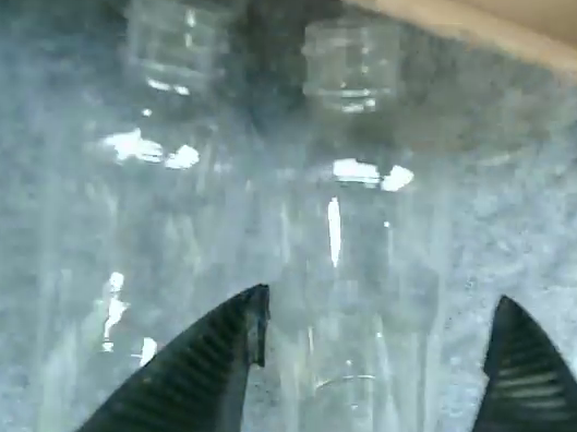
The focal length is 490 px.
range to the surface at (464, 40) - 109 millimeters
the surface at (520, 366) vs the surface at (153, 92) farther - the surface at (153, 92)
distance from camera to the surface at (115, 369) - 159 millimeters
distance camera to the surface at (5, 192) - 131 millimeters
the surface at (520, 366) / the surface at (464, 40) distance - 70 millimeters
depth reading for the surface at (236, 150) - 123 millimeters
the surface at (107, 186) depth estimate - 129 millimeters
